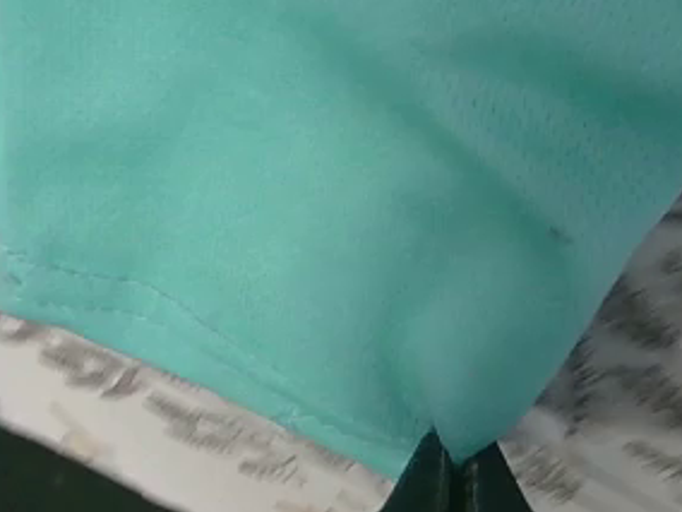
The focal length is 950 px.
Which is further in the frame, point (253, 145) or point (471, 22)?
point (253, 145)

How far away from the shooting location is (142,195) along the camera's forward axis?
160 mm

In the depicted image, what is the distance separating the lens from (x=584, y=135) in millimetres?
116

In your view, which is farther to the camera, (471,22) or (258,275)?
(258,275)

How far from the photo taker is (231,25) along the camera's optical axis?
0.14 m

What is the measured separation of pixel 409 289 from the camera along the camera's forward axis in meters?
0.14

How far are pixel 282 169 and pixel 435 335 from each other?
0.111 ft

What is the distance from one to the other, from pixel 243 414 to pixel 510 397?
0.07 m

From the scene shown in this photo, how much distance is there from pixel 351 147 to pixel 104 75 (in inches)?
1.62

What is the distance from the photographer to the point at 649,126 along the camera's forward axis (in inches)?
4.39

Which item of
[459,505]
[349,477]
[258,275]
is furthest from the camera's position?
[349,477]

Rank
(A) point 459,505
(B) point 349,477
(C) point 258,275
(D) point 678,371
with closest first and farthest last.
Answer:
1. (A) point 459,505
2. (D) point 678,371
3. (C) point 258,275
4. (B) point 349,477

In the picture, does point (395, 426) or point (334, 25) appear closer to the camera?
point (334, 25)

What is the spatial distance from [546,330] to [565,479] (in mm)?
43

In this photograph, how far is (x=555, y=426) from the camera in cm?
15.5

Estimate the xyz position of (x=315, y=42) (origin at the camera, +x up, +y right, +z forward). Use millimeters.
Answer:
(29, -3, 131)

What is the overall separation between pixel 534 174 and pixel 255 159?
4.6 centimetres

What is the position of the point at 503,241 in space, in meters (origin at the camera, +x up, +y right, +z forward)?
(0.002, 0.022, 0.128)

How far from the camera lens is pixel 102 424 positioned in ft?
0.73

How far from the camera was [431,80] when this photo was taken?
0.12 meters

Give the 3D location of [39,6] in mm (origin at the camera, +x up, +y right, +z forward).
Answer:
(36, -44, 148)

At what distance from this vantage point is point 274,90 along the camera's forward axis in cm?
13.9
